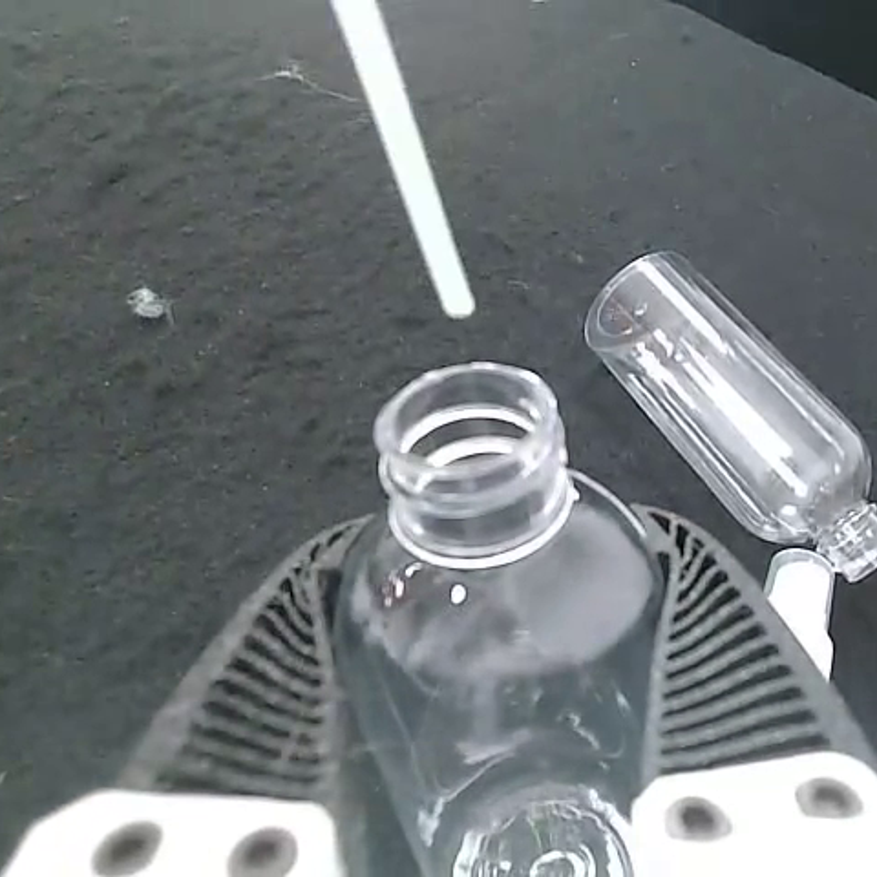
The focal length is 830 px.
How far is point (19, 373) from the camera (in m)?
0.253
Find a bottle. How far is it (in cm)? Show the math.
Location: (499, 598)
Edges: (339, 607), (653, 640)
Span in the image = sqrt((653 - 339)^2 + (640 - 607)^2) = 316 px
Real span ≈ 4.0 cm
Distance from the camera = focal length * real span / span in the image = 830 * 4.0 / 316 = 10.5 cm
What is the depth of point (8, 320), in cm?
26.6
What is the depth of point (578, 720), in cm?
10.6
